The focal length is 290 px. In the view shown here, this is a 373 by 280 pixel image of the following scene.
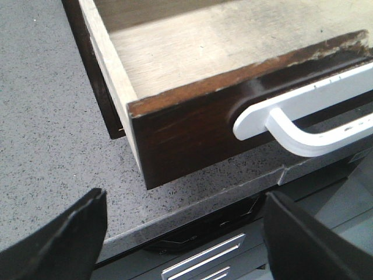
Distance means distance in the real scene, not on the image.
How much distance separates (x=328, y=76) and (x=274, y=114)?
0.134 feet

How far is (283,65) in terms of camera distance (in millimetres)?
148

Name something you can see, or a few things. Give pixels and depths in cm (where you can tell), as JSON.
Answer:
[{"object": "drawer", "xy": [192, 125], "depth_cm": 15.1}, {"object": "white handle", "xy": [292, 136], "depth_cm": 15.0}, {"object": "metal handle", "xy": [204, 263]}]

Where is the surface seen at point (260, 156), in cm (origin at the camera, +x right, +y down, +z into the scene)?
(8.5, 3.3, 33.4)

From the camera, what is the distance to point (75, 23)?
0.230 metres

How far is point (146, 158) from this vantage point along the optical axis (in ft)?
0.518

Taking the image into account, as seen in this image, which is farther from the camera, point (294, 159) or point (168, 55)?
point (294, 159)

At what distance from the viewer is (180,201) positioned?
0.987 feet

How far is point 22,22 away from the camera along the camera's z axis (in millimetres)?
503

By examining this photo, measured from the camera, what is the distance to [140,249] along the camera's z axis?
0.314 m

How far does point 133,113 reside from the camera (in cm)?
13.0

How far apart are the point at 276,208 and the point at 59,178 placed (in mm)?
278

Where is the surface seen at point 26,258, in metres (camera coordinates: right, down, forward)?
(-0.037, 0.030, 0.066)

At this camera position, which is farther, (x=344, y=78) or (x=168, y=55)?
(x=168, y=55)

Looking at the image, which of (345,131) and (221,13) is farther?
(221,13)

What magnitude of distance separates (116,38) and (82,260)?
0.239 m

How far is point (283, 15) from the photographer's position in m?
0.316

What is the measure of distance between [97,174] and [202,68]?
0.541ft
